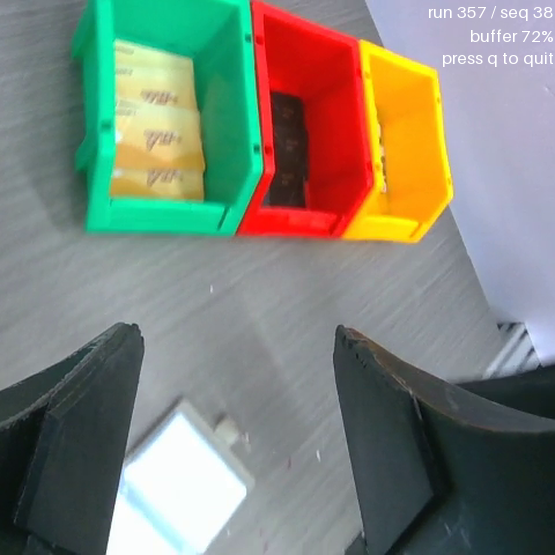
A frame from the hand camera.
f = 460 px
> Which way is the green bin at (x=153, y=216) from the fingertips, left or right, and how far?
2.5 inches to the left
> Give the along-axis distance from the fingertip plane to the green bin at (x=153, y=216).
6.5 inches
